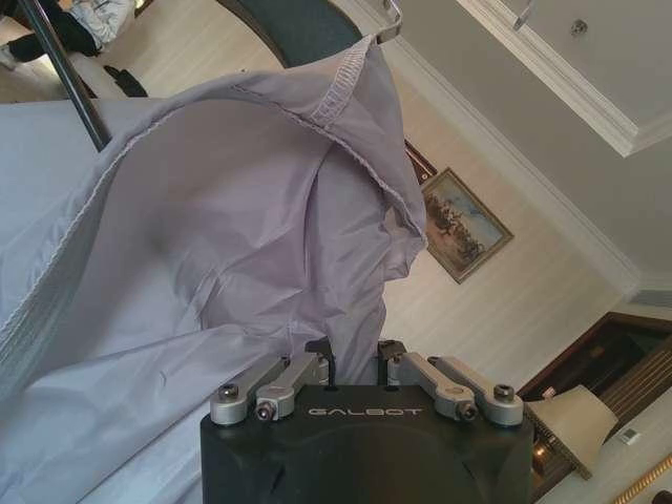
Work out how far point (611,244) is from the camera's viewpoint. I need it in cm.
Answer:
338.0 cm from the camera.
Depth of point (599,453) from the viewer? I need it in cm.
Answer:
About 200.1 cm.
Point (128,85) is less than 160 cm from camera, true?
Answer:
No
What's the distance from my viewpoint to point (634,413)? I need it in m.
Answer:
Roughly 2.228 m.
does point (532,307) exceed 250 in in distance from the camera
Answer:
No
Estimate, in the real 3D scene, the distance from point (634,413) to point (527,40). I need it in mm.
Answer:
roughly 2273 mm
